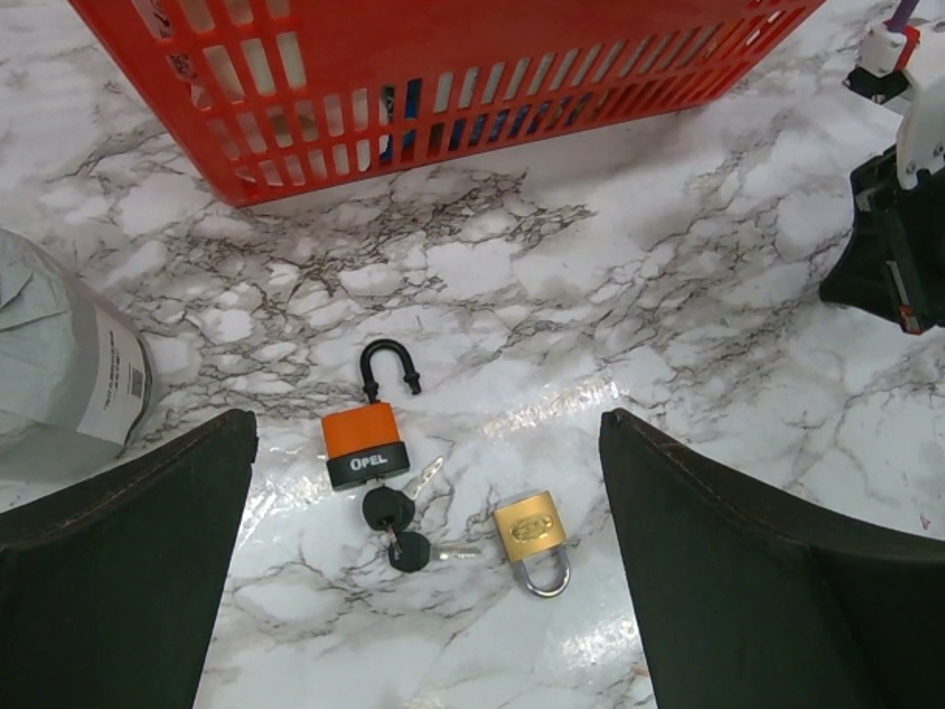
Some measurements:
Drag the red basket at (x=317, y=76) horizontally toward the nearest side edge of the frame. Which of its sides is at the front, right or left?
left

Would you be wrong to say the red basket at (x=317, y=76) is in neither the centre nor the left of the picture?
yes

